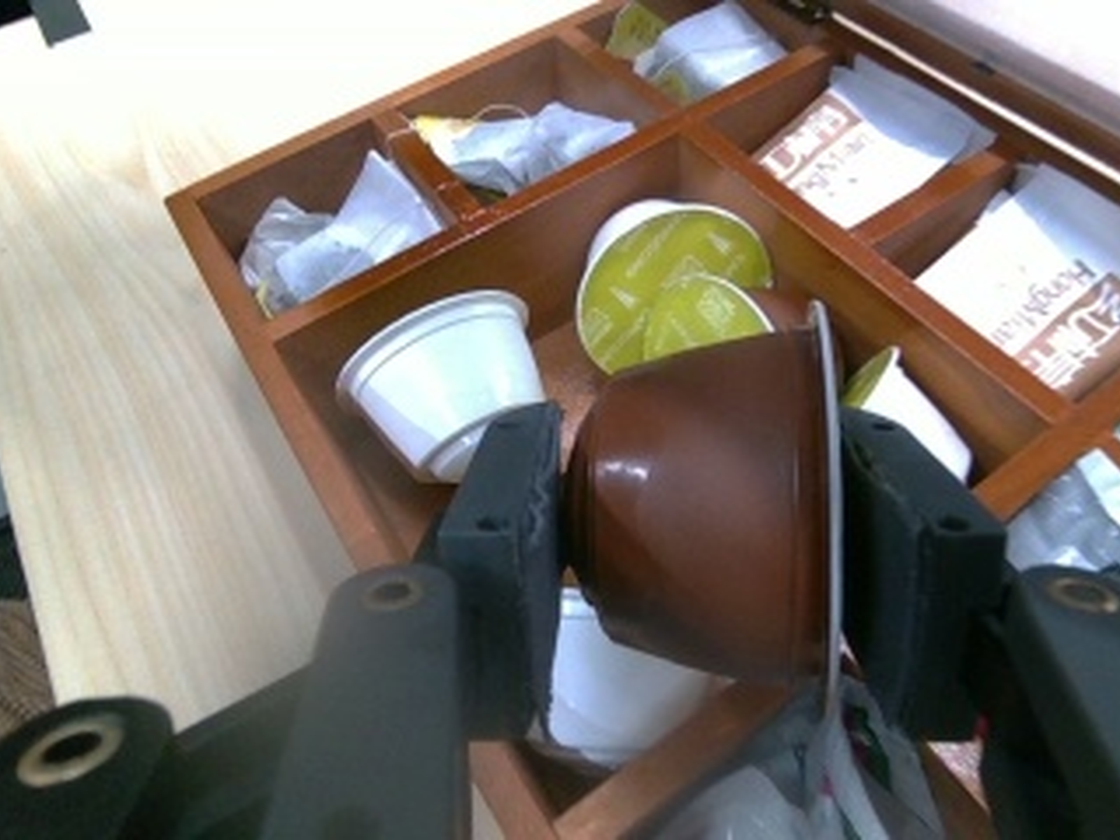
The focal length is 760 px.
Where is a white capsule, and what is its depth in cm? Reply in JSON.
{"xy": [446, 376], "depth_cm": 17.5}
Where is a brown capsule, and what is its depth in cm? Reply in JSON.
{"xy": [705, 502], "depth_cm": 8.2}
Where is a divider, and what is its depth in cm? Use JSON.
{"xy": [764, 183], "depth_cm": 19.3}
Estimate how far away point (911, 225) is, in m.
0.184
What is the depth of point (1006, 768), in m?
0.066
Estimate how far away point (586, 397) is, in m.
0.219
